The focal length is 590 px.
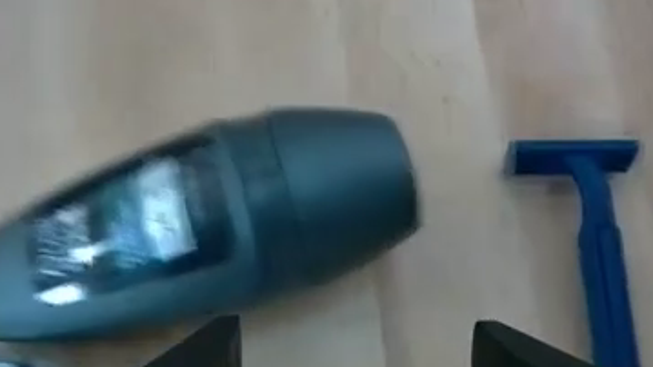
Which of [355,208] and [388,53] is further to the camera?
[388,53]

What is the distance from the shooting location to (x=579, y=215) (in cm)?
18.0

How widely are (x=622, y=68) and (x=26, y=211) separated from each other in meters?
0.188

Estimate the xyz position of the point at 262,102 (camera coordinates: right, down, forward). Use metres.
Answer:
(-0.020, -0.024, 0.182)

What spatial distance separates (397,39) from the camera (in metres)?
0.197

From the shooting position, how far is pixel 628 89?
0.199 metres

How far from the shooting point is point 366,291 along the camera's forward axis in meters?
0.163

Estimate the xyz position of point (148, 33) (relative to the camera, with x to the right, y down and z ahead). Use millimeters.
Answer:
(-56, -47, 187)

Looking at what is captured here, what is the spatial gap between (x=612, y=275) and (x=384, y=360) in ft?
0.225

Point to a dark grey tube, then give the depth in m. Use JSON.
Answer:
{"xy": [202, 226], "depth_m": 0.126}

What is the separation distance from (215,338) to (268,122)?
0.062 meters

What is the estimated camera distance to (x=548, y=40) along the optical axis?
0.203m

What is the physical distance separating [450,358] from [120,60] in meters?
0.131

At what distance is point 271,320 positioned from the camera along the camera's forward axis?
6.20 inches

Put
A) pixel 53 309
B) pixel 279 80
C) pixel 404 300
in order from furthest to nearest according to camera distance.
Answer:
pixel 279 80
pixel 404 300
pixel 53 309

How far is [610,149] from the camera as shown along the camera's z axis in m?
0.179

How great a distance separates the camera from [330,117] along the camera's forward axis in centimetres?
14.6
